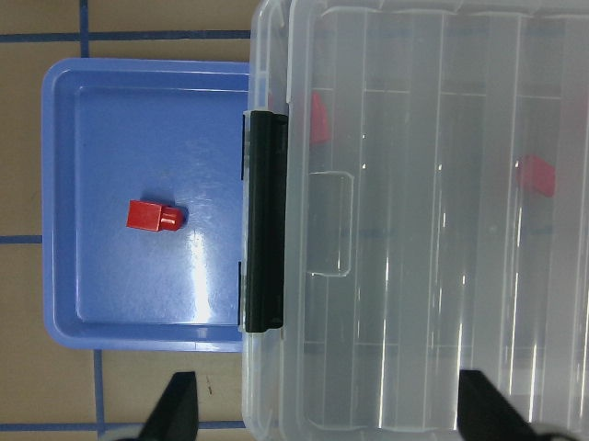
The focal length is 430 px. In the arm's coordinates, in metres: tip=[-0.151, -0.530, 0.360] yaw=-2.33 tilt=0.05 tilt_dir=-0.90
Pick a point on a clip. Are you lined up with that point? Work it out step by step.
Clip: at (266, 220)
Spot straight below the gripper: (310, 278)
Gap right in the picture ≈ -0.035 m
Gap up in the picture ≈ 0.049 m
Picture right, in the arm's axes = (cos(yaw), sin(yaw)) = (cos(-2.33), sin(-2.33)) = (-0.688, -0.725)
Picture up, in the arm's axes = (-sin(yaw), cos(yaw)) = (0.725, -0.688)
Move = gap right × picture right + gap up × picture up = -0.035 × (-0.688, -0.725) + 0.049 × (0.725, -0.688) = (0.060, -0.008) m
Target = tip + move = (-0.151, -0.530) + (0.060, -0.008) = (-0.091, -0.538) m
Distance to move = √(0.060² + (-0.008)²) = 0.061 m
Lined up (within 0.02 m)? 0.061 ≥ 0.02, so no
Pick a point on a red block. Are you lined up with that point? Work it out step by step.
Red block: at (152, 216)
Spot straight below the gripper: (310, 278)
Gap right in the picture ≈ -0.176 m
Gap up in the picture ≈ 0.047 m
Picture right, in the arm's axes = (cos(yaw), sin(yaw)) = (cos(-2.33), sin(-2.33)) = (-0.688, -0.725)
Picture up, in the arm's axes = (-sin(yaw), cos(yaw)) = (0.725, -0.688)
Move = gap right × picture right + gap up × picture up = -0.176 × (-0.688, -0.725) + 0.047 × (0.725, -0.688) = (0.155, 0.095) m
Target = tip + move = (-0.151, -0.530) + (0.155, 0.095) = (0.004, -0.435) m
Distance to move = √(0.155² + 0.095²) = 0.182 m
Lined up (within 0.02 m)? 0.182 ≥ 0.02, so no
